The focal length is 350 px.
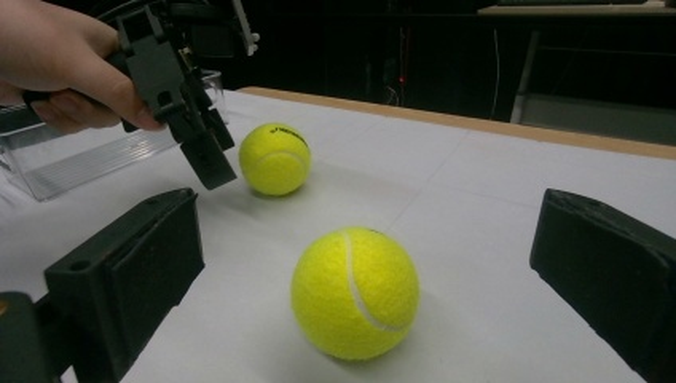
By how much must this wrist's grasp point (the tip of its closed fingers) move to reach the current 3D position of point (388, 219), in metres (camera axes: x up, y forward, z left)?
(-0.017, 0.175, -0.033)

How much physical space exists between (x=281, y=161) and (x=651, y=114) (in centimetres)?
151.6

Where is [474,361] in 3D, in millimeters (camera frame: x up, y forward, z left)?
(-88, 179, -71)

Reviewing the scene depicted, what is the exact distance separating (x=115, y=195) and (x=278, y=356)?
0.262 meters

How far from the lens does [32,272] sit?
254 mm

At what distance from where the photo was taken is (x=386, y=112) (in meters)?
0.536

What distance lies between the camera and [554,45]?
1335mm

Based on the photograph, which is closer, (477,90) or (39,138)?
(39,138)

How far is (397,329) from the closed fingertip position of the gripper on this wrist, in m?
0.075

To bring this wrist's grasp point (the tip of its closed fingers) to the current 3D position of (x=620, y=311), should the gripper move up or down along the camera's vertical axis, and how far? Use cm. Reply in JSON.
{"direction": "down", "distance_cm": 1.7}

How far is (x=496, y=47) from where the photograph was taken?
4.758 feet

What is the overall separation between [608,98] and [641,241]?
1.617m

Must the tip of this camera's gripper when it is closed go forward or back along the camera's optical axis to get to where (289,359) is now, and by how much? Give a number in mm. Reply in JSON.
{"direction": "forward", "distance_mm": 72}

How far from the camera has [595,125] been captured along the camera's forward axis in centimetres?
134.5

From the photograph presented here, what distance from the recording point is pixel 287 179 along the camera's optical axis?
30.4 centimetres

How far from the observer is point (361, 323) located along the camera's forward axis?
151 mm

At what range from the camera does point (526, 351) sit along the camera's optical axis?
0.598 ft

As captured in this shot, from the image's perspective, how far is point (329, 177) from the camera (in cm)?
35.3

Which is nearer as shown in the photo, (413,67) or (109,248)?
(109,248)

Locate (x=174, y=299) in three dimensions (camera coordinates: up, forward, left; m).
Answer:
(-0.025, 0.079, 0.037)

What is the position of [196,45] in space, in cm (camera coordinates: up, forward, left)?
(10.7, 25.4, 10.3)

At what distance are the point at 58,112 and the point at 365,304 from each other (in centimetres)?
25.1

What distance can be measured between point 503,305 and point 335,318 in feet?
0.381

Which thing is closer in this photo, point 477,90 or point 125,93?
point 125,93

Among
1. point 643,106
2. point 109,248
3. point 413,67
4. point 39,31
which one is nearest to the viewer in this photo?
point 109,248

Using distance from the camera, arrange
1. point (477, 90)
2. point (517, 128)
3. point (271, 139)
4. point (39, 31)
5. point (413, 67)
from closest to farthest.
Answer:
point (39, 31)
point (271, 139)
point (517, 128)
point (477, 90)
point (413, 67)

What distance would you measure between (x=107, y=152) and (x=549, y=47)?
1545 mm
